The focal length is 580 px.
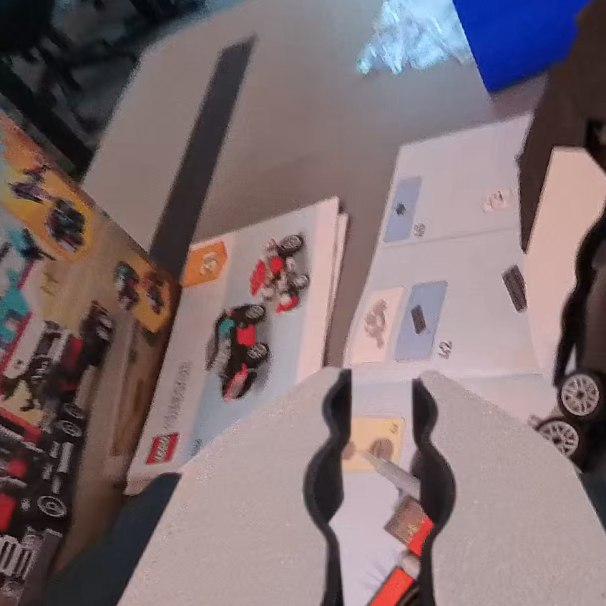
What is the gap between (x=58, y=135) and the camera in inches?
102.05

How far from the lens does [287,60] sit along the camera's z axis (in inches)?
23.86

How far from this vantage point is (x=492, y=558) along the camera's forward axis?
7.0cm

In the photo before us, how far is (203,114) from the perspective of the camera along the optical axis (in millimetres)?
629

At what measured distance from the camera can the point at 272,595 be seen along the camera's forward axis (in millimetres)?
69

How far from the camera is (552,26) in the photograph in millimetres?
375

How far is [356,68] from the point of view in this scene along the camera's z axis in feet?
1.737

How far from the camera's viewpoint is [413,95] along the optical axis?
1.518 feet

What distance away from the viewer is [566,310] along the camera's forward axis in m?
0.219
